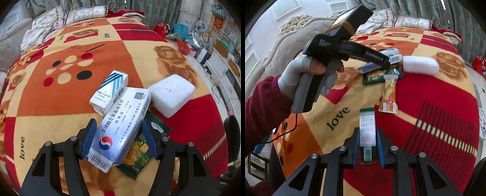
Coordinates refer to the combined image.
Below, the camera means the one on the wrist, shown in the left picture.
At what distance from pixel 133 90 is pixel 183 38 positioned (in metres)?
2.08

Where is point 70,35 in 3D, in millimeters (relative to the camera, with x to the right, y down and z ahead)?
(-246, -320, 343)

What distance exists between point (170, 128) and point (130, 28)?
470 millimetres

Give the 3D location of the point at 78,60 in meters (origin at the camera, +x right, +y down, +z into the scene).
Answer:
(-0.110, -0.103, 0.217)

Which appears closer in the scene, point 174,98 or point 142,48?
point 174,98

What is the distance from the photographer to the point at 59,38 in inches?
13.56

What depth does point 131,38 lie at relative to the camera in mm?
289

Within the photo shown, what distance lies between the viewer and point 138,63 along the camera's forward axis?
0.21 meters

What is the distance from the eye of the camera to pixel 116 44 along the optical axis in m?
0.26

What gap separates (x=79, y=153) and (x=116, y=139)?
0.05m

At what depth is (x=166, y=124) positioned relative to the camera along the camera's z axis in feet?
0.42

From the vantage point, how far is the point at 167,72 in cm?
19.9

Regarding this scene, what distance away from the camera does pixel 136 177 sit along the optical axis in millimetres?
88

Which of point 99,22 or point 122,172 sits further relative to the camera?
point 99,22

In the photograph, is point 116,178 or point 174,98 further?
point 174,98

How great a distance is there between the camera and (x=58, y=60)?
0.743ft

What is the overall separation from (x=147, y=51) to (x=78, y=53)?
20.5 centimetres
